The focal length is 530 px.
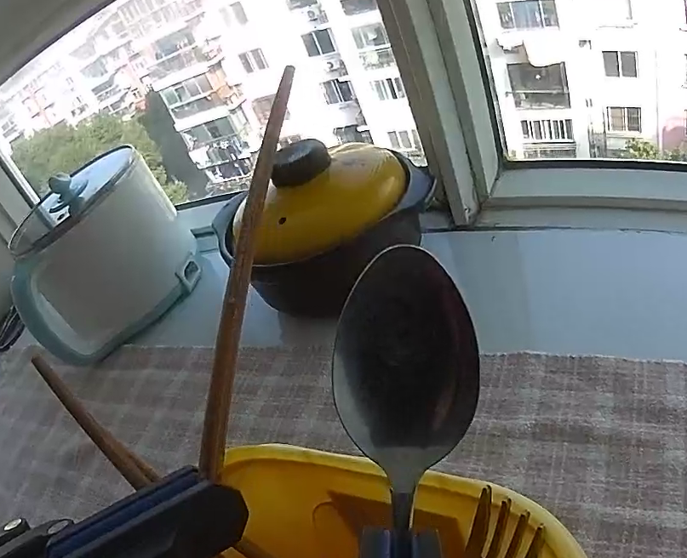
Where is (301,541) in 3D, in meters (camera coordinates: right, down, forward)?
(-0.018, 0.102, 0.187)

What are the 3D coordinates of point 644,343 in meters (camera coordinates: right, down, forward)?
(0.201, 0.035, 0.309)

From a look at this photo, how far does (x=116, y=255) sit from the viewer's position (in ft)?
1.56

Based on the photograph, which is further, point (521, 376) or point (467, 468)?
point (521, 376)

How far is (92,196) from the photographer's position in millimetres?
445

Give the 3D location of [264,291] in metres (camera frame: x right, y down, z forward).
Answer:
(-0.064, 0.009, 0.425)

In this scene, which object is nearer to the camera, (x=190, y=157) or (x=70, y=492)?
(x=70, y=492)

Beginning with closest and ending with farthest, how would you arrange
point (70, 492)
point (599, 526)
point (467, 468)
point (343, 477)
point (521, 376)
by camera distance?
point (343, 477), point (599, 526), point (467, 468), point (521, 376), point (70, 492)

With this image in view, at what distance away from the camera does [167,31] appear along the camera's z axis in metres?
0.49

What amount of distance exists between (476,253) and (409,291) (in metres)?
0.33

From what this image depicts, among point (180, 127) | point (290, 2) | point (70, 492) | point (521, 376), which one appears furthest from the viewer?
point (180, 127)

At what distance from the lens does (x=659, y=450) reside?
0.24 metres

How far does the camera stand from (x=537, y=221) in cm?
43.8

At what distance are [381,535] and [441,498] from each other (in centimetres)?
4.6

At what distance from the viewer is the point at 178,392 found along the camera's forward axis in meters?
0.43

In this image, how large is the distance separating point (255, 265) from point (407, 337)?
276mm

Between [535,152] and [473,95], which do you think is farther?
[535,152]

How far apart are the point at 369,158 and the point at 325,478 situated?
293 mm

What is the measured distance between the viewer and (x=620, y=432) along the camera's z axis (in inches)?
10.36

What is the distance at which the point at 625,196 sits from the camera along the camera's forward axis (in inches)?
15.93

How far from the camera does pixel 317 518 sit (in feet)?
0.60

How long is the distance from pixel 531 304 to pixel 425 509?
250 millimetres

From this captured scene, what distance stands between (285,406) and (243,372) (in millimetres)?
62
